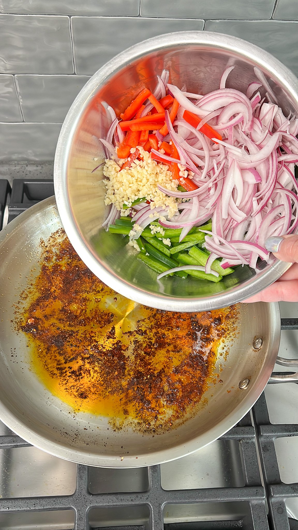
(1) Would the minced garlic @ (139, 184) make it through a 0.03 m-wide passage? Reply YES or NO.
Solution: NO
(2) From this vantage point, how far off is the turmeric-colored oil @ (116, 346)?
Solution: 0.52 m
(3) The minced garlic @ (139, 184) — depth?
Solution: 0.45 m
